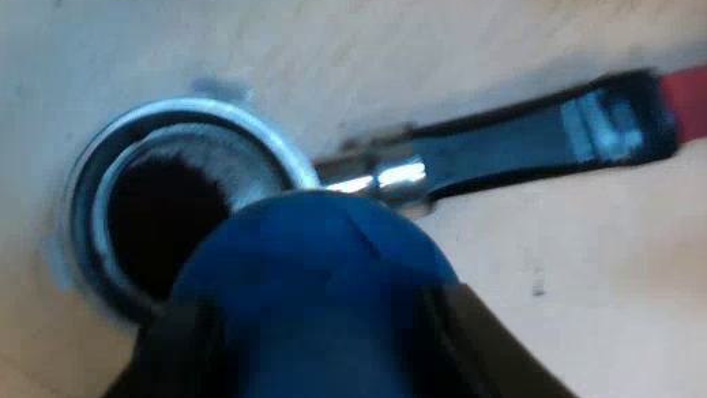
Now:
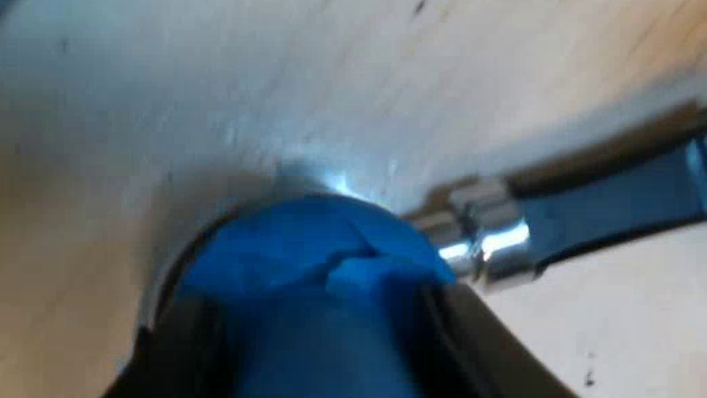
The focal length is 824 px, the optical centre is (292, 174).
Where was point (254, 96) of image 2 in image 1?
[221, 46]
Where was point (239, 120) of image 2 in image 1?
[208, 67]
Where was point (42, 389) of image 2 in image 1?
[36, 299]
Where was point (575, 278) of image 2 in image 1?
[510, 205]
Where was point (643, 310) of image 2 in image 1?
[574, 233]
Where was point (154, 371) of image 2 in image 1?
on the gripper
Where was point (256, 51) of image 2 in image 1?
[223, 9]
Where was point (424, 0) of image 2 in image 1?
out of view
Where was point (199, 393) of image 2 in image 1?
on the gripper
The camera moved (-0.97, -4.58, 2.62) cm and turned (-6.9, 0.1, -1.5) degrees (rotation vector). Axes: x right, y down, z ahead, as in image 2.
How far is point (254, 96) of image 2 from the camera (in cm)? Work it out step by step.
Match in image 1: (221, 46)
Lens distortion: small
Corrected for the turn = (221, 46) rotated by (6.9, -0.1, 1.5) degrees = (222, -60)
Shift in y = -60 - 96 = -156 px
Pixels from centre = -60 - 174 = -234 px
Depth = (focal length * move down - pixels from centre * move ahead) / shift = (824 * (-4.58) - (-234) * 2.62) / (-156) = (-3773.92 - (-613.08)) / (-156) = -3160.84 / (-156) = 20.3 cm
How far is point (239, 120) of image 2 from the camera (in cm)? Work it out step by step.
Match in image 1: (208, 67)
Lens distortion: small
Corrected for the turn = (208, 67) rotated by (6.9, -0.1, 1.5) degrees = (209, -38)
Shift in y = -38 - 120 = -158 px
Pixels from centre = -38 - 174 = -212 px
Depth = (focal length * move down - pixels from centre * move ahead) / shift = (824 * (-4.58) - (-212) * 2.62) / (-158) = (-3773.92 - (-555.44)) / (-158) = -3218.48 / (-158) = 20.4 cm
